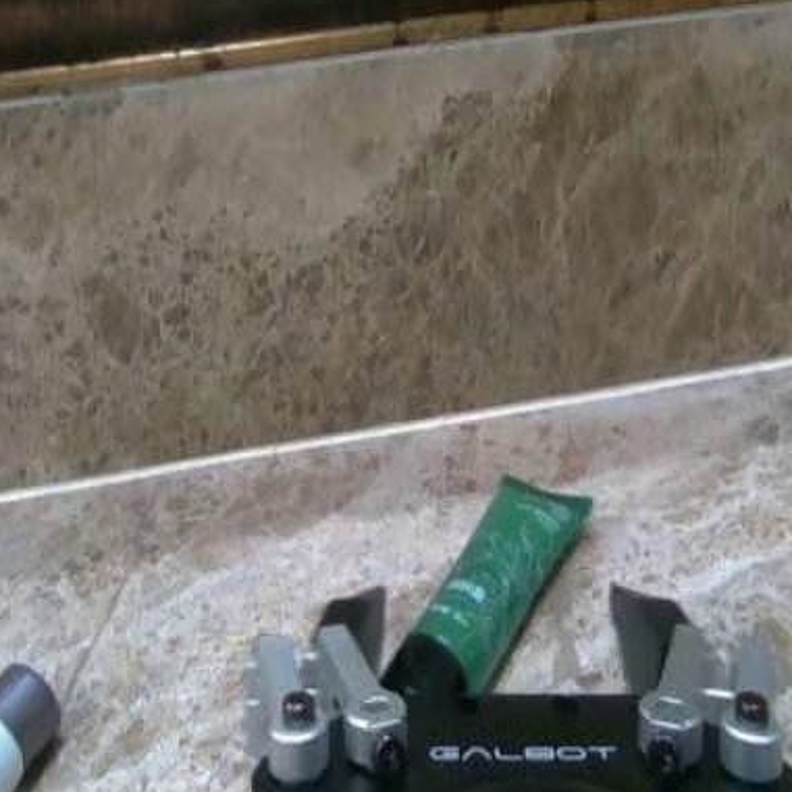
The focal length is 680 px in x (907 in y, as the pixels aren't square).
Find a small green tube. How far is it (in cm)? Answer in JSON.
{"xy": [531, 526], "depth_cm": 23.7}
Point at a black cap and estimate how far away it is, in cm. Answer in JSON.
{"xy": [23, 699], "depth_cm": 19.5}
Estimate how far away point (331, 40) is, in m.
0.253
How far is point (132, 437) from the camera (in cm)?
29.5
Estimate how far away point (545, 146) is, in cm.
27.7
